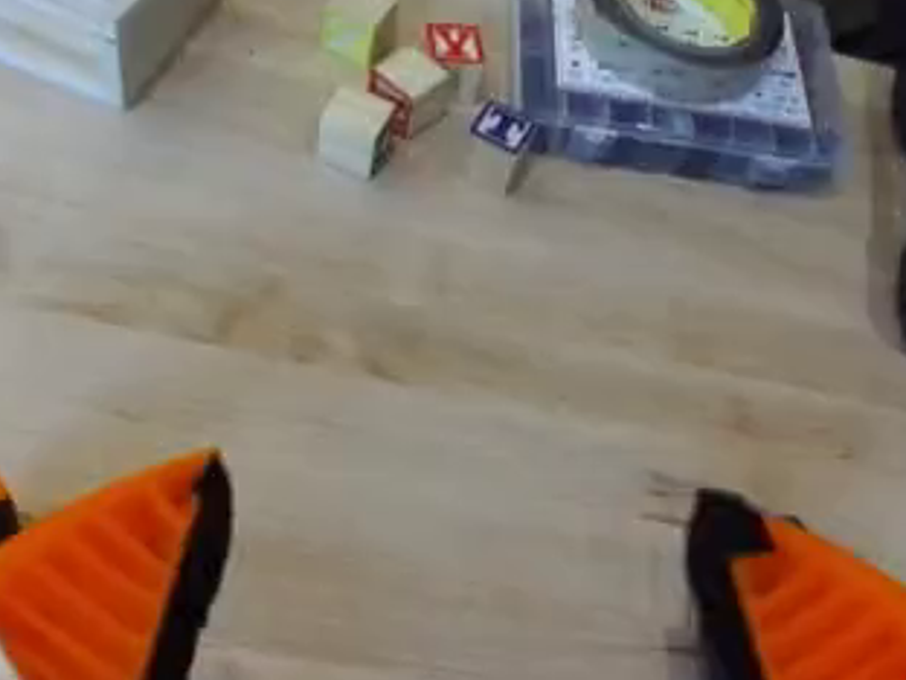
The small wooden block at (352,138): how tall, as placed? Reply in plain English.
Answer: In this pose, the height of the small wooden block at (352,138) is 3.2 cm.
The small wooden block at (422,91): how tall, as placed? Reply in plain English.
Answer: As it sits, the small wooden block at (422,91) is 3.1 cm tall.
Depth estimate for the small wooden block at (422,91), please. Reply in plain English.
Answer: The distance from the camera to the small wooden block at (422,91) is 55.0 cm.
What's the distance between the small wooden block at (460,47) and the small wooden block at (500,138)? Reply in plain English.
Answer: A string stretched from the small wooden block at (460,47) to the small wooden block at (500,138) would measure 6.6 cm.
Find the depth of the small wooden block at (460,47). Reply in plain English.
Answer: From the viewpoint of this photo, the small wooden block at (460,47) is 57.1 cm away.
